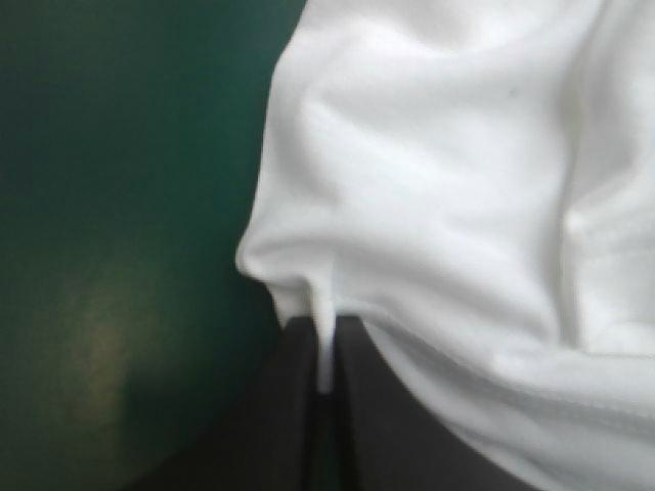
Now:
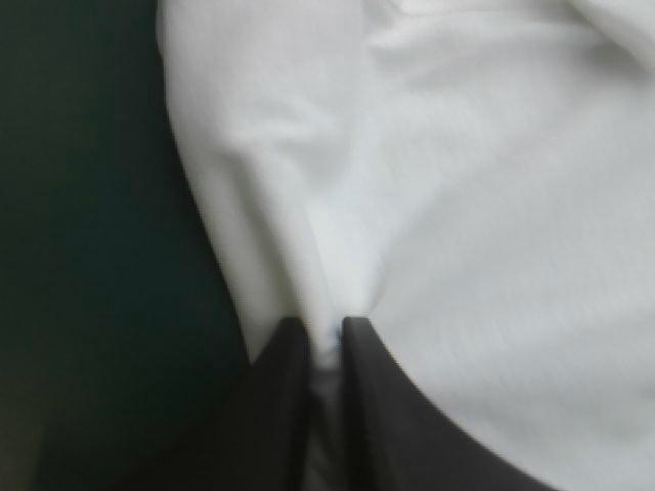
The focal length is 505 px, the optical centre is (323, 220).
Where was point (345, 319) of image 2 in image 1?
moved
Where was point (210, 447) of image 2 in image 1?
on the gripper
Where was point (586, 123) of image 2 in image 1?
out of view
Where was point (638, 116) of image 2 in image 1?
out of view
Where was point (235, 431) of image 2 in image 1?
on the gripper
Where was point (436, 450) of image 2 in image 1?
on the gripper
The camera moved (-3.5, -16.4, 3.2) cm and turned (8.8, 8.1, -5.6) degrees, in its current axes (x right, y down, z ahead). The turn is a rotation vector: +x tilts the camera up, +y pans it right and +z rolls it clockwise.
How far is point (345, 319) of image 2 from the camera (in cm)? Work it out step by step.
Match in image 1: it moved, so can't triangulate
Depth ≈ 11.3 cm
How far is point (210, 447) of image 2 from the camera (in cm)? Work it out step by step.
Match in image 1: it moves with the camera, so can't triangulate
Depth ≈ 6.8 cm
